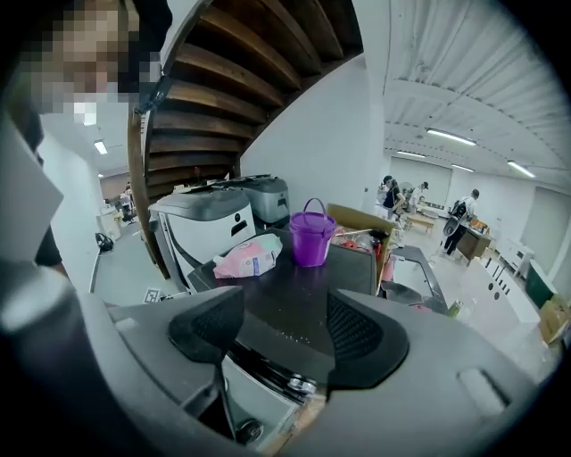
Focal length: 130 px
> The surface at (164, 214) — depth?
0.592 metres
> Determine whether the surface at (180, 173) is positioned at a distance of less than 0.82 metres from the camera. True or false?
false
